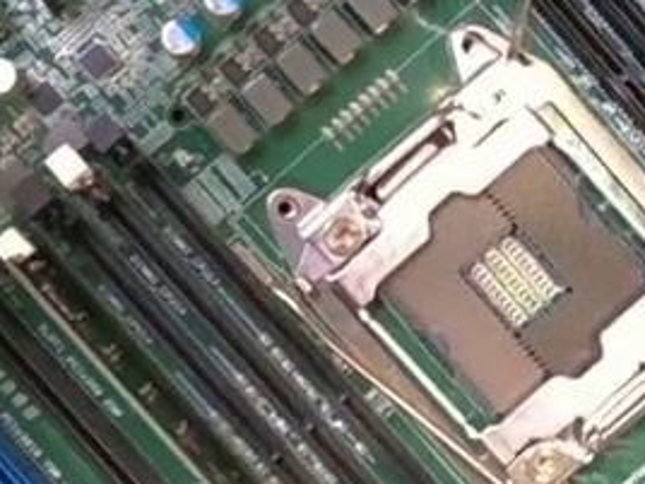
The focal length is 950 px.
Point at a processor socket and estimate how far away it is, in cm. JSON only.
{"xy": [506, 270], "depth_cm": 21.9}
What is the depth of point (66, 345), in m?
0.222
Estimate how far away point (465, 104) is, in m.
0.213
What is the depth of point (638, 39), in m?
0.211
